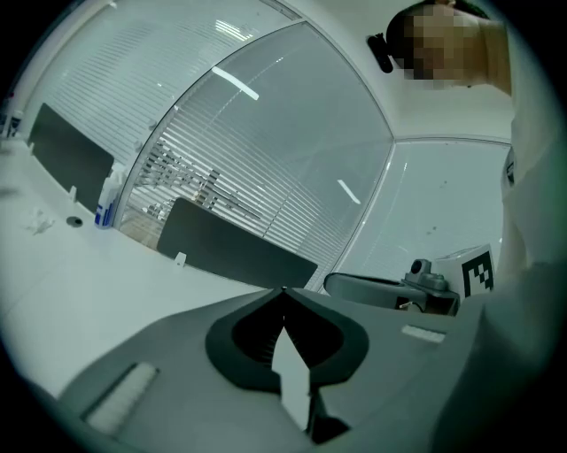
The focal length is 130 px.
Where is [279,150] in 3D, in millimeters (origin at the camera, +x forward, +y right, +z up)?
(569, -15, 333)

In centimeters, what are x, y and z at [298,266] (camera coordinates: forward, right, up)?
(72.7, 8.5, -24.6)

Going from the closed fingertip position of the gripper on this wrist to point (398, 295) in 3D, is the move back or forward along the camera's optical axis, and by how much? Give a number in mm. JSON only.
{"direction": "back", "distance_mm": 30}

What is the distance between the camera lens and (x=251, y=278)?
2.022 feet

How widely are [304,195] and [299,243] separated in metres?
0.277

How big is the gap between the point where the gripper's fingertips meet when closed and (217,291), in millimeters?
490

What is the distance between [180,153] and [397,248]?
4.056 feet

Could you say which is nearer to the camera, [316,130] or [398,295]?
[398,295]

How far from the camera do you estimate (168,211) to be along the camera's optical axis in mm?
430

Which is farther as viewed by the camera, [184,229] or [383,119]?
[383,119]

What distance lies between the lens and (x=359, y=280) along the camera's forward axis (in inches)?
4.17

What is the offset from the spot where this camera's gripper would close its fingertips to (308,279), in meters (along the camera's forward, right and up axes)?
(0.693, 0.156, -0.303)

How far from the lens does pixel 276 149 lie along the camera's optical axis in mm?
561

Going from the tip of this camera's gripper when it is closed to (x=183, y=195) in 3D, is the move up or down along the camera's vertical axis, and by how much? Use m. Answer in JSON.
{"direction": "up", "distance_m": 0.159}

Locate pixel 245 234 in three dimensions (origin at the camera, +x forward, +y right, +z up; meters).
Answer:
(0.550, -0.156, -0.050)

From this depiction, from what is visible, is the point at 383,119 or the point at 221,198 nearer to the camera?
the point at 221,198

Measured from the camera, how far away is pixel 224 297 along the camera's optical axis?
0.454m

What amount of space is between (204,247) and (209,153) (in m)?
0.373

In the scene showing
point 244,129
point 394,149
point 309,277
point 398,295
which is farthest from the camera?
point 394,149

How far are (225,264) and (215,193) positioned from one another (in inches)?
11.97

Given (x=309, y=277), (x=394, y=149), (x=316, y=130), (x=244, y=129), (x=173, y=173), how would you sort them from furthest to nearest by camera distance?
(x=394, y=149) → (x=309, y=277) → (x=316, y=130) → (x=244, y=129) → (x=173, y=173)

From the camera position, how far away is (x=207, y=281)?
0.479m

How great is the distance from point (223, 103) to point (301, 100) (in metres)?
0.386

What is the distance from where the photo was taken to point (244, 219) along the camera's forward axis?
583 mm

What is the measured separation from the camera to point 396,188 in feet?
2.782

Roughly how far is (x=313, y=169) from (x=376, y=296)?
2.237 ft

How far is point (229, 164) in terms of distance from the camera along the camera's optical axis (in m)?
0.495
